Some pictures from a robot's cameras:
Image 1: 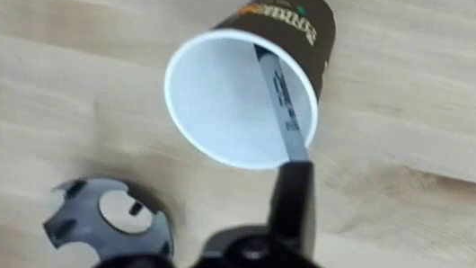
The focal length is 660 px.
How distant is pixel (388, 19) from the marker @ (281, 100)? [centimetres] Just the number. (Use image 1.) 10.2
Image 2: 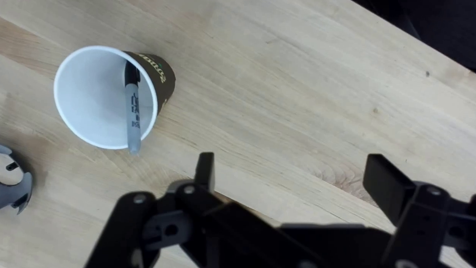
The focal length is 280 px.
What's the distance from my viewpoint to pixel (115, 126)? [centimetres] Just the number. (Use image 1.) 56.5
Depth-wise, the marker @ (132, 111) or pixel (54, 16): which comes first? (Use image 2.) marker @ (132, 111)
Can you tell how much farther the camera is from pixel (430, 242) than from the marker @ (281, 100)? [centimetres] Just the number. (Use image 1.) 13.5
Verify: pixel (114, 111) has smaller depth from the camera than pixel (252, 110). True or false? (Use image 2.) True
